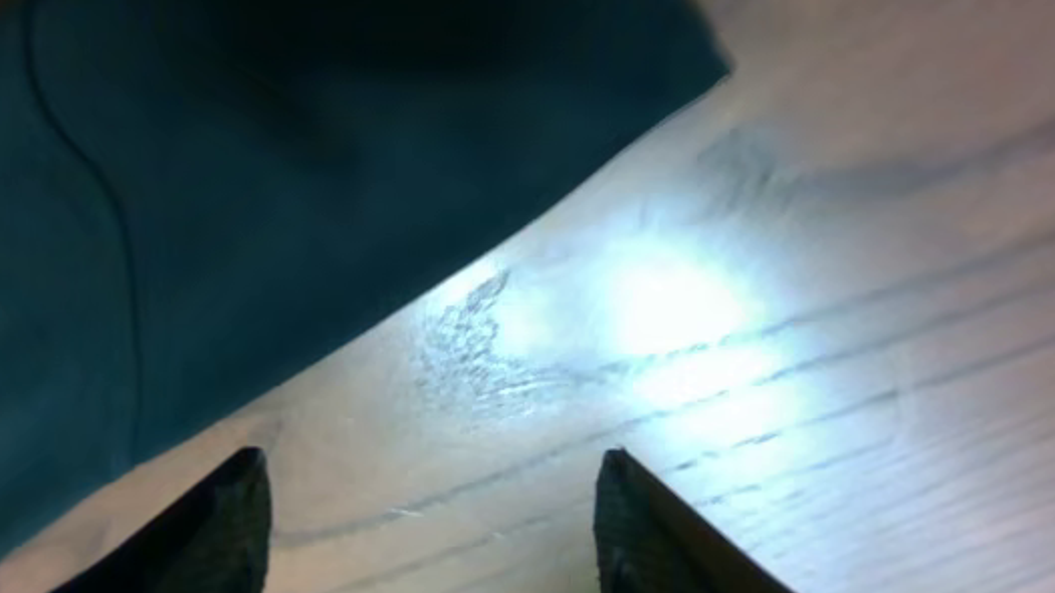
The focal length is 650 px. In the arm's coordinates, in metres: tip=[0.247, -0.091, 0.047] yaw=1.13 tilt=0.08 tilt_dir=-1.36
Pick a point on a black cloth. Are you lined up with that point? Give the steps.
Black cloth: at (143, 191)
Spot straight below the gripper: (452, 289)
Gap right in the image ≈ -0.070 m
Gap up in the image ≈ 0.021 m
Image right, in the arm's axes = (cos(yaw), sin(yaw)) = (cos(1.13), sin(1.13)) = (0.427, 0.904)
Image up, in the arm's axes = (-sin(yaw), cos(yaw)) = (-0.904, 0.427)
Move = gap right * image right + gap up * image up = -0.070 * (0.427, 0.904) + 0.021 * (-0.904, 0.427) = (-0.049, -0.054) m
New position = tip + move = (0.247, -0.091) + (-0.049, -0.054) = (0.198, -0.145) m
Length of the move = sqrt((-0.049)^2 + (-0.054)^2) = 0.073 m
Lined up (within 0.02 m)? 0.073 >= 0.02, so no
